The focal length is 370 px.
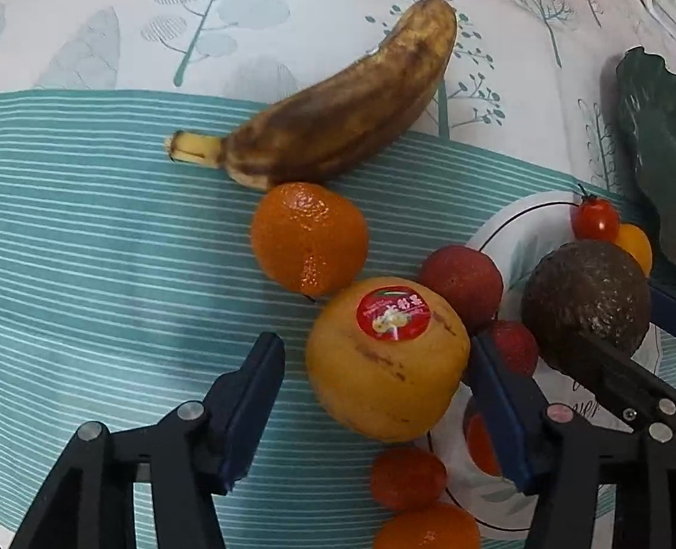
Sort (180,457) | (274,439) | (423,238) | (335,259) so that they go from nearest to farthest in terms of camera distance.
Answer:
(180,457)
(335,259)
(274,439)
(423,238)

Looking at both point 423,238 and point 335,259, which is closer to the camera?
point 335,259

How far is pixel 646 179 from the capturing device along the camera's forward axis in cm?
16.4

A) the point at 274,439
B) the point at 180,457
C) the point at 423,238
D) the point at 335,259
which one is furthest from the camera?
the point at 423,238

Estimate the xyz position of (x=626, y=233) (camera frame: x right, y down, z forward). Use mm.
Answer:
(162, -20, 158)

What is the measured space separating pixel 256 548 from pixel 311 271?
127 millimetres

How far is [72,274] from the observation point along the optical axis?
0.122 metres

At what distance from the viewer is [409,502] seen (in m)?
0.120

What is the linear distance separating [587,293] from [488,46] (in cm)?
15.9

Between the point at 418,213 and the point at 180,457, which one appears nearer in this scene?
the point at 180,457

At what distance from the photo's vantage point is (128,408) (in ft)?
0.402

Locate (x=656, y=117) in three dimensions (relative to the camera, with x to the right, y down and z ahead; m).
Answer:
(0.274, -0.132, 0.204)

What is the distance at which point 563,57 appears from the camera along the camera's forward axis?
0.192m

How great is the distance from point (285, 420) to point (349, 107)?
119mm

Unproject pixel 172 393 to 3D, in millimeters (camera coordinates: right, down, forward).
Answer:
(-65, 47, 127)

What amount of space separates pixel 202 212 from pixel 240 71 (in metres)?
0.068

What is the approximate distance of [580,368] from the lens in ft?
0.358

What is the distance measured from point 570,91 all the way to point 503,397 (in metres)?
0.221

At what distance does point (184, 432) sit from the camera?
0.069m

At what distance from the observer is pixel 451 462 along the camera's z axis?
148 millimetres

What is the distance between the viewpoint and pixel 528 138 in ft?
0.570

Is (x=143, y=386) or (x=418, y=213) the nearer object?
(x=143, y=386)

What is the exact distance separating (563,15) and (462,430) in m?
0.315
